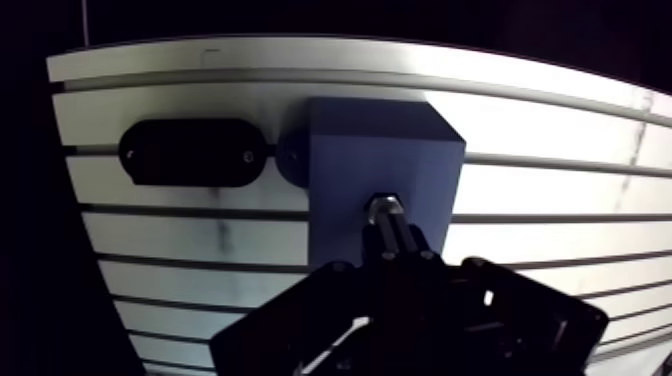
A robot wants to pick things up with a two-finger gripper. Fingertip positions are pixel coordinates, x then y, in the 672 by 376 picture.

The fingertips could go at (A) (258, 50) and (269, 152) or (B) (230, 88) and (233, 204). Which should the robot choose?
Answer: B

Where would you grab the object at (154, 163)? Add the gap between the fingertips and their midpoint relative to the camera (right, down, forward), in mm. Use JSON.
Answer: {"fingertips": [[154, 89], [159, 201]], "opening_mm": 83, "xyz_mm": [-112, -29, 243]}

